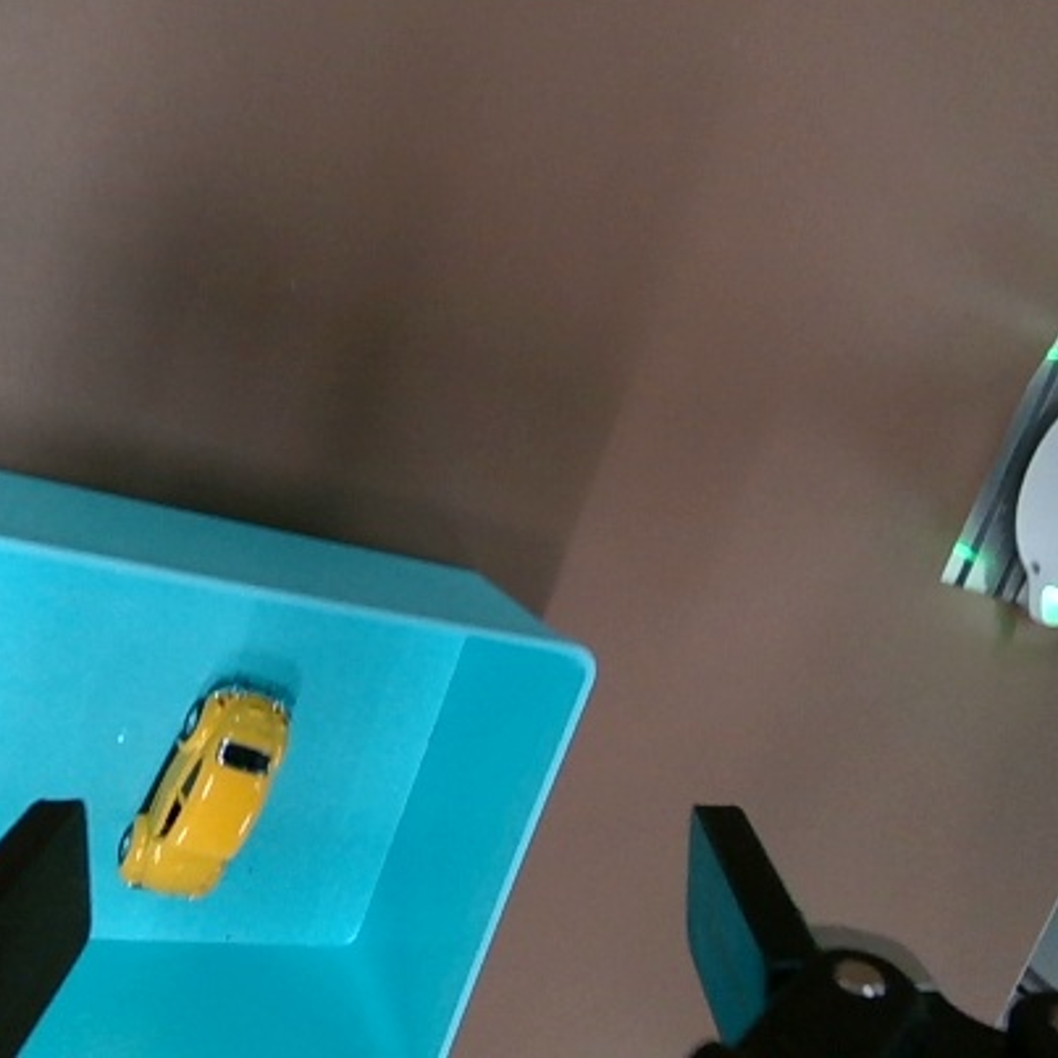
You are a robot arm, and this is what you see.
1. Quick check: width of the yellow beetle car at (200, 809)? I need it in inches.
approx. 1.9 in
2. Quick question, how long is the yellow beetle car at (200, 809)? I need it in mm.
approx. 103 mm
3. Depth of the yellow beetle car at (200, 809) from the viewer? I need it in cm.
approx. 45.2 cm
